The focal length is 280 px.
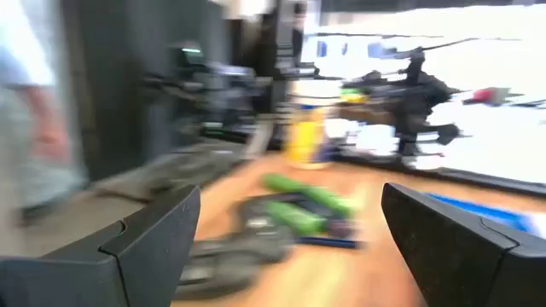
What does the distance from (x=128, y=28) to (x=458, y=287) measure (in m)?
2.154

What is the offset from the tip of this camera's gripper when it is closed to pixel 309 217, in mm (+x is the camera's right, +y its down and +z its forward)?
(47, 83, 320)

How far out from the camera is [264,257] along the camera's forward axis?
35.5cm

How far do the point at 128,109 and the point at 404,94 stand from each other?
1.891 metres

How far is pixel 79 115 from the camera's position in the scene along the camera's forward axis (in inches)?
69.93

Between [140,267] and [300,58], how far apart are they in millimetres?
808

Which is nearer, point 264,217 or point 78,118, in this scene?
point 264,217

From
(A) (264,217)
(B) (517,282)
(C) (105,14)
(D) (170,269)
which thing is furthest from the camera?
(C) (105,14)

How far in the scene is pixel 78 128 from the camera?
179.0 centimetres

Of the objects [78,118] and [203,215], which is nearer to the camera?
[203,215]

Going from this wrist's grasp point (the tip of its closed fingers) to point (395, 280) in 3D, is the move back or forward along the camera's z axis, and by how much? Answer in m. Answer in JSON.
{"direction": "forward", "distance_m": 0.237}

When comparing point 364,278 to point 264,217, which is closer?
point 364,278

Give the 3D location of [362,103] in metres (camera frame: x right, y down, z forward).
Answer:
(0.197, -0.107, 0.606)

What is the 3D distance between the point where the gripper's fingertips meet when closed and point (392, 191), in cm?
3.5

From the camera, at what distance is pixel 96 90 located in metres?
1.797

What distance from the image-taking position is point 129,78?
188.6cm

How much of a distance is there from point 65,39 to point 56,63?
0.492ft

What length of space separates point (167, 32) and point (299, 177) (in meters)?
1.764

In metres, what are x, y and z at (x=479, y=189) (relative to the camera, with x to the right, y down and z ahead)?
(0.474, 0.085, 0.629)

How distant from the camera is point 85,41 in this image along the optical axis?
1.678 meters

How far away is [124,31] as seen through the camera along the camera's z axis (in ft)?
5.858

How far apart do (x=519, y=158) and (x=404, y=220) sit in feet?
3.264

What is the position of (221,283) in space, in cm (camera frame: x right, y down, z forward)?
(-5.3, 13.7, 28.9)

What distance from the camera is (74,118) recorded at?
1767mm

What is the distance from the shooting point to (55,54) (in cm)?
161.1

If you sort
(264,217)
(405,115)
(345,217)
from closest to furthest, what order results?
1. (264,217)
2. (345,217)
3. (405,115)

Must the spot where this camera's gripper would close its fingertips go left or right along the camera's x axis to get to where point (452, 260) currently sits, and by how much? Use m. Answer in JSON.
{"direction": "right", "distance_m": 0.037}
